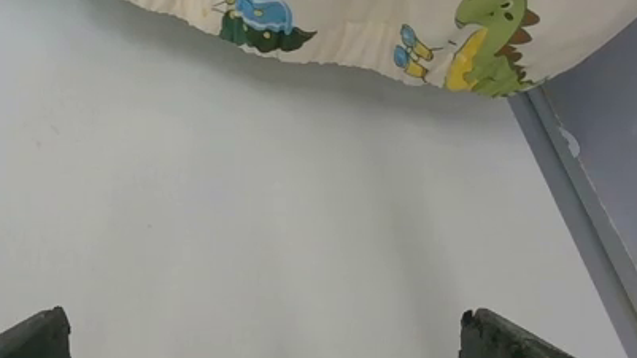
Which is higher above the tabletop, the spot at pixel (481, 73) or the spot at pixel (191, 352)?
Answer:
the spot at pixel (481, 73)
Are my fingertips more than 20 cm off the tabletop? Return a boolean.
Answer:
false
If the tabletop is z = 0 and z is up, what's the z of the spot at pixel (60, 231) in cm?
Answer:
about 0.0 cm
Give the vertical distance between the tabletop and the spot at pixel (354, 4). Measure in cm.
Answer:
about 7.2 cm
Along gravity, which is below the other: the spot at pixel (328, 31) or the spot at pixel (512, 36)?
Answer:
the spot at pixel (328, 31)
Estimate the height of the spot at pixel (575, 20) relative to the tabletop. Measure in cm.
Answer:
about 9.2 cm
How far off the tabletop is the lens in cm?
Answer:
about 22.1 cm
